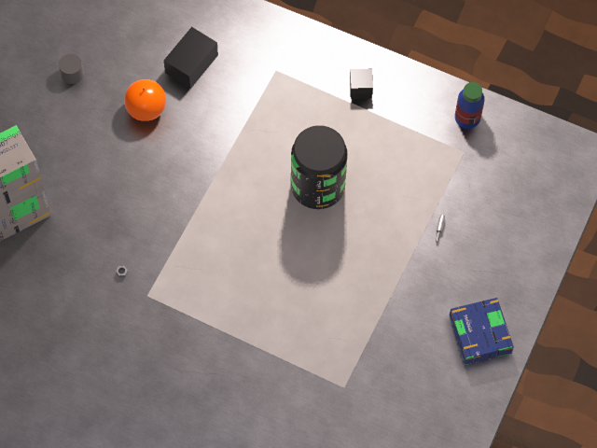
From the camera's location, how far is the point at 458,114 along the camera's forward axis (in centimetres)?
297.2

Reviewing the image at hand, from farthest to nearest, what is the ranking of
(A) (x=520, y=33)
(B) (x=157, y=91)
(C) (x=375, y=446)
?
(A) (x=520, y=33) > (B) (x=157, y=91) > (C) (x=375, y=446)

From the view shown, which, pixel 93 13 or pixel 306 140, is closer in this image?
pixel 306 140

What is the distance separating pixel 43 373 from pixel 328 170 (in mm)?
533

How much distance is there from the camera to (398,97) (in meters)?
3.018

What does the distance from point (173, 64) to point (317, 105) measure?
24.2 cm

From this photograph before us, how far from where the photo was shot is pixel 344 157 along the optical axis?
111.51 inches

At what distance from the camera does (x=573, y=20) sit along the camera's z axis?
406.9 cm

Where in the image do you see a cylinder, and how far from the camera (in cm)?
[71,68], 299.6 cm

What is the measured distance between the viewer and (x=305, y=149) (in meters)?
2.826

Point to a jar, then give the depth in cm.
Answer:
(318, 167), 281.4 cm

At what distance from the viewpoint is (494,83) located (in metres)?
4.001

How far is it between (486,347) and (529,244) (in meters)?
0.203

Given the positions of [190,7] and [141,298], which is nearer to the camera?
[141,298]

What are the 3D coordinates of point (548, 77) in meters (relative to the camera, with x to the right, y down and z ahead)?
(0.543, -0.319, 4.009)

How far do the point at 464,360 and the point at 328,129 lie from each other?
0.410 m

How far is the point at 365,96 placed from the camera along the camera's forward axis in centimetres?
301.0

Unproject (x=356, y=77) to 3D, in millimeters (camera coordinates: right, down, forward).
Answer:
(94, -238, 2992)

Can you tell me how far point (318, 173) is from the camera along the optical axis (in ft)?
9.240
